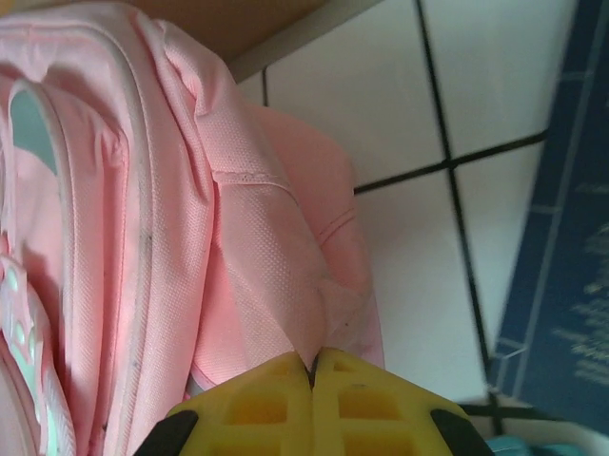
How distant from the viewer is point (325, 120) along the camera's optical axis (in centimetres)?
20.5

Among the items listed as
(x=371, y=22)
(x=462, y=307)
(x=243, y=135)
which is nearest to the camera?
(x=243, y=135)

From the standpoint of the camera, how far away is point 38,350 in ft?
0.497

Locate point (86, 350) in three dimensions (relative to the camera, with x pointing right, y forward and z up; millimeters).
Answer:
(-80, 137, -43)

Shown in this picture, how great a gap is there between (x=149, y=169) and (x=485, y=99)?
13.6cm

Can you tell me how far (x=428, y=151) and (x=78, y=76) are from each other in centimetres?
14.5

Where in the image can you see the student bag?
(257, 256)

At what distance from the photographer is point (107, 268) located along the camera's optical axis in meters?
0.135

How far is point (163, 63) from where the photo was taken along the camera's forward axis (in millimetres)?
119

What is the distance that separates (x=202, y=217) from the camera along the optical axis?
118 mm

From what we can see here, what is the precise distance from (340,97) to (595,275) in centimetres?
14.0

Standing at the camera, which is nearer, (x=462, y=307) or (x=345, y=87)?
(x=462, y=307)

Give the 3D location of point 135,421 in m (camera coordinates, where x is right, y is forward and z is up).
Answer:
(-0.060, 0.133, -0.068)

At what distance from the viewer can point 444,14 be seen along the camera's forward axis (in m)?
0.173

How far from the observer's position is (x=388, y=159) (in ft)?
0.588

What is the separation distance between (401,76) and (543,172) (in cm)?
8.2

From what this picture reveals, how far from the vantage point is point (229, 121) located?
10.8 cm

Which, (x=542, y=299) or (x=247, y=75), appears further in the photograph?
(x=247, y=75)
